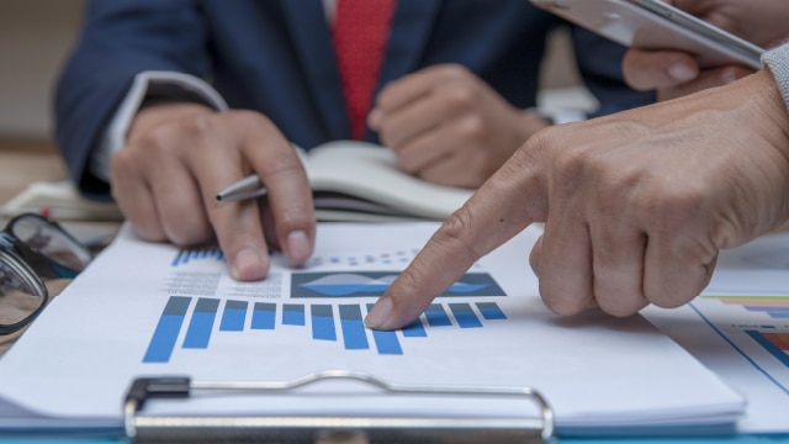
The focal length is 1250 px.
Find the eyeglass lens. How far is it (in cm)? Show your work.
Location: (51, 242)
Endpoints: (14, 221), (86, 263)
Size in pixels = sqrt((86 - 14)^2 + (263 - 221)^2) = 83 px
True size ≈ 4.0 cm
Distance from the camera = focal length * true size / size in pixels = 1250 * 4.0 / 83 = 60.2 cm
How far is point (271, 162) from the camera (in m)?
0.612
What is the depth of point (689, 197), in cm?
45.0
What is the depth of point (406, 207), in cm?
68.4
